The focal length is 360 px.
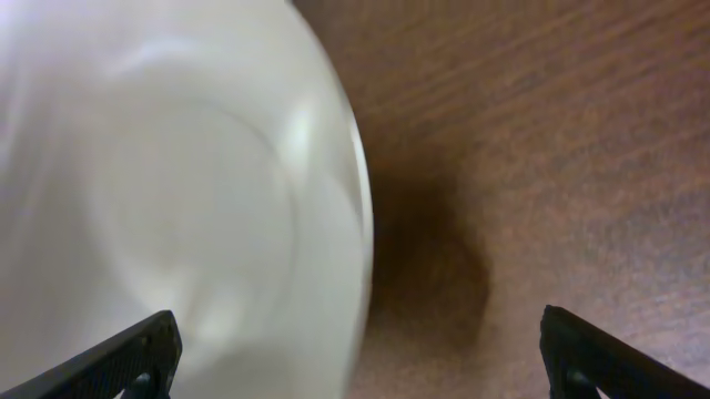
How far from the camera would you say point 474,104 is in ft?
0.419

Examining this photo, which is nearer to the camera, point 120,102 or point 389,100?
point 389,100

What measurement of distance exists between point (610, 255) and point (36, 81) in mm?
235

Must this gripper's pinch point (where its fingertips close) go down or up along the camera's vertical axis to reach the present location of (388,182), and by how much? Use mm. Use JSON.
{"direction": "up", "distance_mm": 41}

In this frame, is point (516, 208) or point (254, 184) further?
point (254, 184)

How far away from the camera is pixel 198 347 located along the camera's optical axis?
0.156m

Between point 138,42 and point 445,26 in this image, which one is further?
point 138,42

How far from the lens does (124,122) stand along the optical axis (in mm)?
170

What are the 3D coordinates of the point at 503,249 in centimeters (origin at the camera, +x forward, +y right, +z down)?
(12.2, 5.1, 1.8)

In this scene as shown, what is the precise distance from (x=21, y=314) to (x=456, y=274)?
0.196 meters

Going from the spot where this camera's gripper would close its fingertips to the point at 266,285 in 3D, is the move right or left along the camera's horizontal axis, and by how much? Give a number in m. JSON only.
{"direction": "left", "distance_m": 0.035}

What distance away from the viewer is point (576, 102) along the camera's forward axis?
0.387 feet

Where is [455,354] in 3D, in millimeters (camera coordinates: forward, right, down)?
(124, 36, 54)

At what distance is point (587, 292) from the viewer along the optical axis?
11.3 cm

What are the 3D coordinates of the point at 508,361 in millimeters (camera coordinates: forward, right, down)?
(119, 52, 55)

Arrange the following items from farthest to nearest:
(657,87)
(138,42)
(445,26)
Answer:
1. (138,42)
2. (445,26)
3. (657,87)

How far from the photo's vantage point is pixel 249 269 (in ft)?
0.494

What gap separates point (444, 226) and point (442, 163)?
0.075ft

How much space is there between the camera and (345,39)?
0.144 m

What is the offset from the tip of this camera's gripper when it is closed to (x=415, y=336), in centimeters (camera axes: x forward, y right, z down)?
(3.4, 2.3, 1.5)

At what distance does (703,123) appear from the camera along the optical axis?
0.107 meters

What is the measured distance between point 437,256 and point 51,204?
183 mm

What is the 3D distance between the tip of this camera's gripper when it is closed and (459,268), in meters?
0.050

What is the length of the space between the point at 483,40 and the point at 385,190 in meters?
0.064

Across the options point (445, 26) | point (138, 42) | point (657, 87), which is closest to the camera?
point (657, 87)

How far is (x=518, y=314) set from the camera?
11.9cm

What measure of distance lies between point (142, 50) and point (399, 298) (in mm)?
150
